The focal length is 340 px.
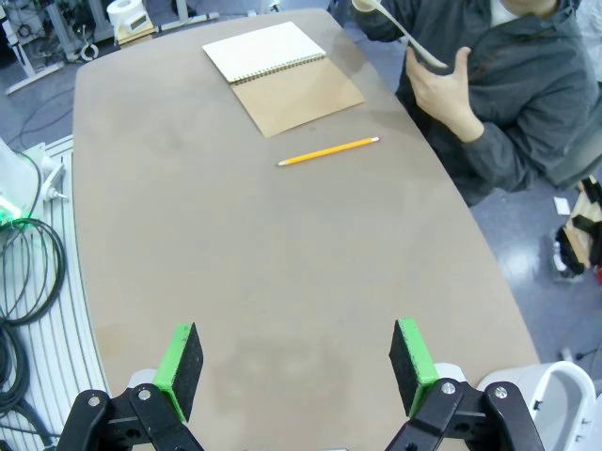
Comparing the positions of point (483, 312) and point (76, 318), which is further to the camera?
point (76, 318)

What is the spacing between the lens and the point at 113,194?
0.47 m

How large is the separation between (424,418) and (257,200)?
431mm

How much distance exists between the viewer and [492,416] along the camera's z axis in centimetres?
7.5

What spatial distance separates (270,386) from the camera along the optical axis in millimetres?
387

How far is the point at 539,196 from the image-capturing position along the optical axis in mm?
1701

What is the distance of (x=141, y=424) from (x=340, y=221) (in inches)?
16.65

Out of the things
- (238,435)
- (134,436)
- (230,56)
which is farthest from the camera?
(230,56)

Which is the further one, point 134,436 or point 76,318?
point 76,318

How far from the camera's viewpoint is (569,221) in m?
1.62

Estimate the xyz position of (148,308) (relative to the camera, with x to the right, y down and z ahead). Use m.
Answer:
(-0.199, 0.097, 0.408)

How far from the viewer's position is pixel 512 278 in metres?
1.47

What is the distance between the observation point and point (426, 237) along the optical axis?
48.7 centimetres

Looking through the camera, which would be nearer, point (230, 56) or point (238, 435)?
point (238, 435)

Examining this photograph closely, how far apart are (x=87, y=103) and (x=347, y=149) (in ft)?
1.64

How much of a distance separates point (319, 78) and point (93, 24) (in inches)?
82.85

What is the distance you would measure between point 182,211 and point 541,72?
600 mm

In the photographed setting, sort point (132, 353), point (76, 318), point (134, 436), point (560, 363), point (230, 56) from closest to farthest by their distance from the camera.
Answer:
point (134, 436)
point (560, 363)
point (132, 353)
point (76, 318)
point (230, 56)

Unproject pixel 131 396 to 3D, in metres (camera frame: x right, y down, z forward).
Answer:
(-0.051, 0.049, 0.085)

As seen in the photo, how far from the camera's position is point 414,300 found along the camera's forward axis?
448mm

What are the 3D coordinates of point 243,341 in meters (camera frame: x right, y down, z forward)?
(-0.072, 0.134, 0.406)

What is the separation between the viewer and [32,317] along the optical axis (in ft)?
1.62

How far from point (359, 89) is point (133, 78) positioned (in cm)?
44.2
